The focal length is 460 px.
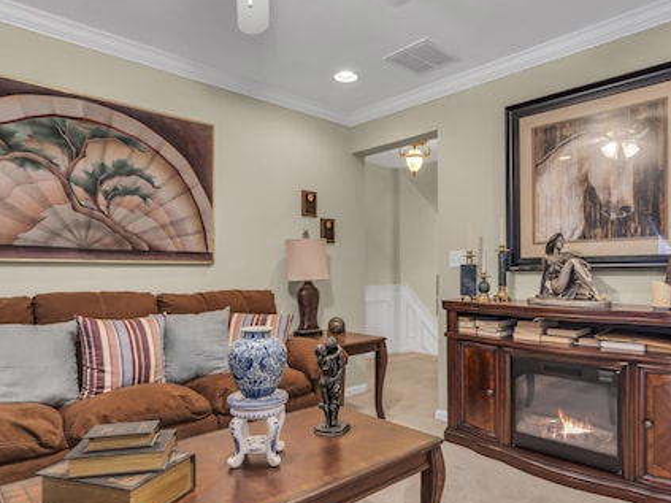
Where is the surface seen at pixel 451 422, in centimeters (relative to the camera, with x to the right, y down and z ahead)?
(77, 114, 299)

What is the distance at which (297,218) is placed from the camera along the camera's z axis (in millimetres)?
3977

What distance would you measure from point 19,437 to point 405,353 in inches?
188

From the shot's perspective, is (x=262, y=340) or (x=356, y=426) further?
(x=356, y=426)

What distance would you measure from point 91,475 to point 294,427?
0.81 m

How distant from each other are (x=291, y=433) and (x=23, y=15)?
2.70m

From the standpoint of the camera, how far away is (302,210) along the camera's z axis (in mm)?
4004

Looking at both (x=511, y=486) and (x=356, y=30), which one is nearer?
(x=511, y=486)

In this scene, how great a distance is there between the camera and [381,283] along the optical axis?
19.9 ft

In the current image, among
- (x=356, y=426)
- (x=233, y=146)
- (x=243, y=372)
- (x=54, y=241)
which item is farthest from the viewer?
(x=233, y=146)

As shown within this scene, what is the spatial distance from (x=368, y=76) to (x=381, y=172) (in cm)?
264

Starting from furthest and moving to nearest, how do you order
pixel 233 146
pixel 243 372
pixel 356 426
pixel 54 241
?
pixel 233 146 > pixel 54 241 > pixel 356 426 > pixel 243 372

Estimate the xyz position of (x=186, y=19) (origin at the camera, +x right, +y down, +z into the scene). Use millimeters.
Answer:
(-843, -1324, 2787)

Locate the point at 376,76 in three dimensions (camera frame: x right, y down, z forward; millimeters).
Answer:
(320, -1296, 3498)

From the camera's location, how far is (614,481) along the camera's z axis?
216 centimetres

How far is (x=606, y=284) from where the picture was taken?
2.64 meters

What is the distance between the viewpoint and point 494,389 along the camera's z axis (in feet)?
8.96

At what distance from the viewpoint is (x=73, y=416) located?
6.86 feet

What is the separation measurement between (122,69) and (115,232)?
1.05 m

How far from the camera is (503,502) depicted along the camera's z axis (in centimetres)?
216

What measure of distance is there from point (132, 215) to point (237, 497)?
2273 millimetres

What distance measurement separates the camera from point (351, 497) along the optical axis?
4.70ft

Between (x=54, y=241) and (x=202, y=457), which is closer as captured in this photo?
(x=202, y=457)
